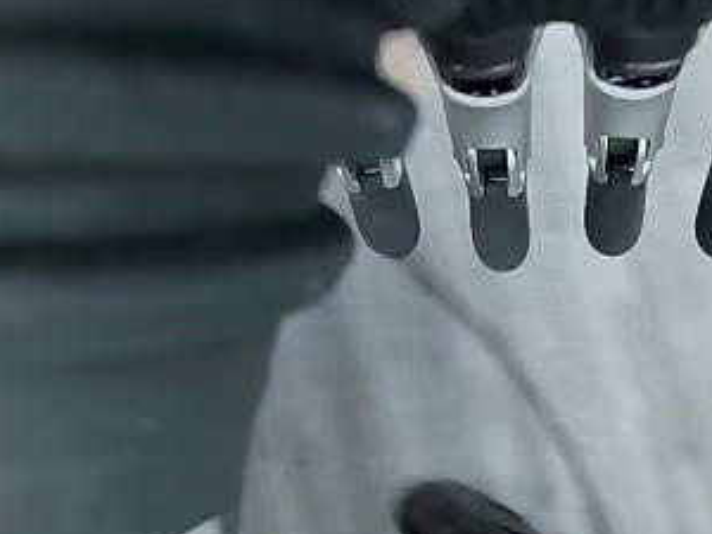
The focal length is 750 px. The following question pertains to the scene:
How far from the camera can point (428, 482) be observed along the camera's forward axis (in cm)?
56.8

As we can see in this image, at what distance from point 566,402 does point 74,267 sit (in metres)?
0.56

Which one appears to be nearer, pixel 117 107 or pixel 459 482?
pixel 117 107

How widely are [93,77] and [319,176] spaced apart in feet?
0.07

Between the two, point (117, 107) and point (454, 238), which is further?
point (454, 238)

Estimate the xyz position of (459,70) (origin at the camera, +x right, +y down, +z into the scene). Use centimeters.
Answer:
(2.1, -3.9, 15.8)

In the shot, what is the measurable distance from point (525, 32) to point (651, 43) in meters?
0.03

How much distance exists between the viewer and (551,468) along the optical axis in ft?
1.84

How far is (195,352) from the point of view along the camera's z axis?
0.209ft

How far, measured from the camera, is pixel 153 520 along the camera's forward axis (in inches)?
2.64

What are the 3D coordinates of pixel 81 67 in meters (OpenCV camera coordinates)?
(-0.016, -0.012, 0.052)

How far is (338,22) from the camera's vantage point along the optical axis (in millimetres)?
63

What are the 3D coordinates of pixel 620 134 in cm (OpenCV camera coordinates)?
(5.4, -2.7, 15.6)

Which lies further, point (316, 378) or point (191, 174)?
point (316, 378)

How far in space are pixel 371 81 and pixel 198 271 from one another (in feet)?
0.08

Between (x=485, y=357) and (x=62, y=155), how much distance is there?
0.56 m

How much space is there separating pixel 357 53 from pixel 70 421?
37mm

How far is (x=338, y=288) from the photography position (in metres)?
0.62

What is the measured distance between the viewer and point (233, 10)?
0.186 ft

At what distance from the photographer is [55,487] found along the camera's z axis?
0.06 meters

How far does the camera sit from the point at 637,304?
590mm
